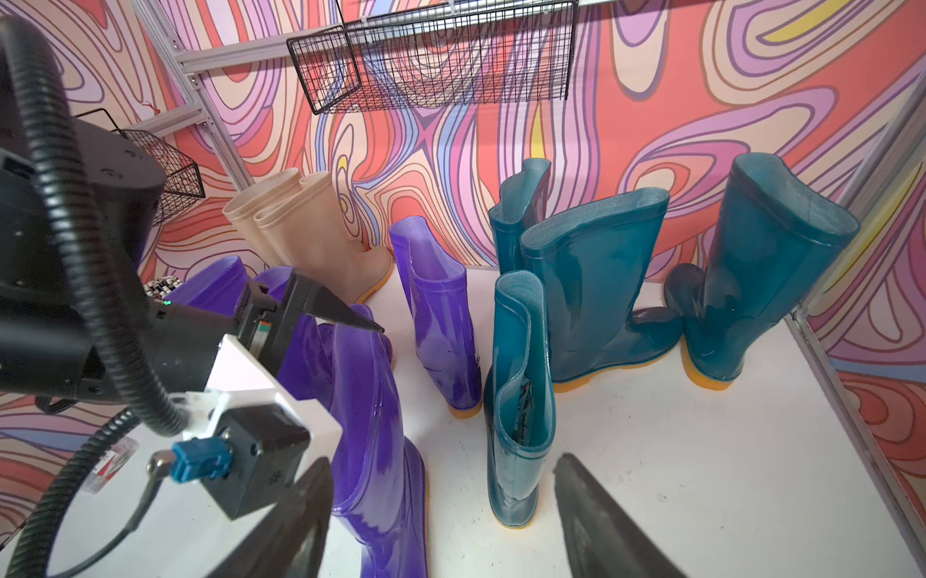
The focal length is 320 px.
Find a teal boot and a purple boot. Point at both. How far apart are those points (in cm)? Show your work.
Teal boot: pixel (528, 374), depth ≈ 25.2 cm
Purple boot: pixel (432, 273), depth ≈ 34.3 cm
Difference across the image ≈ 11.0 cm
Depth difference = 34.3 - 25.2 = 9.1 cm
Straight-line distance = √(difference across the image² + depth difference²) = √(11.0² + 9.1²) = 14.3 cm
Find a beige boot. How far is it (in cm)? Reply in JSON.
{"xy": [300, 225], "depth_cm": 55.6}
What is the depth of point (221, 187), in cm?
81.0
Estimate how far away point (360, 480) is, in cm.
22.0
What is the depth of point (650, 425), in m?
0.456
